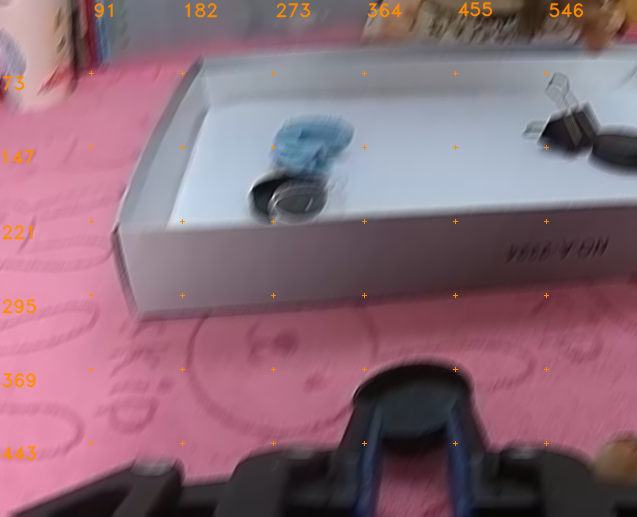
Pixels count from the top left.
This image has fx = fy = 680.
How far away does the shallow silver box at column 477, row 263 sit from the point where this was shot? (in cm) approx. 22.9 centimetres
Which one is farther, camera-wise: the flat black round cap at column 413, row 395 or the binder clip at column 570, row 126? the binder clip
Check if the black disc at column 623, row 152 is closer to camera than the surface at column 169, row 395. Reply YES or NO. NO
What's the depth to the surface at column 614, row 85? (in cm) approx. 42.1 centimetres
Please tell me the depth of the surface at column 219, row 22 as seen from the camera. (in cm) approx. 53.3 centimetres
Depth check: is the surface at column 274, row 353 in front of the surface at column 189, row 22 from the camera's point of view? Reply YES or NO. YES
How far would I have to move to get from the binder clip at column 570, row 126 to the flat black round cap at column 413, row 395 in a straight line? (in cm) approx. 21.4 centimetres
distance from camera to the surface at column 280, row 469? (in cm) approx. 9.8 centimetres
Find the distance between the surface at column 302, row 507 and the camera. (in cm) approx. 9.6 centimetres
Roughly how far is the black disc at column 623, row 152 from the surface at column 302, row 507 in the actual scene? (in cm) approx. 27.8 centimetres
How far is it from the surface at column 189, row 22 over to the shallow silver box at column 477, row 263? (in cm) approx. 39.2 centimetres
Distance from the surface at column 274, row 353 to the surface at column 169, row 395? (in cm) approx. 3.7 centimetres
